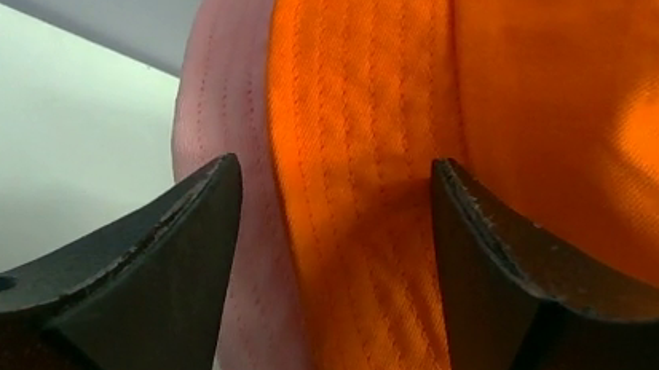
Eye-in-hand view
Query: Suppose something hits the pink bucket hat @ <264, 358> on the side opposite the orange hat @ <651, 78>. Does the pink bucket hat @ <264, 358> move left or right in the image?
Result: Right
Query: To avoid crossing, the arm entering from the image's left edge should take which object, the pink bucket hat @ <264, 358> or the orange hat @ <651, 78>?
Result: The pink bucket hat
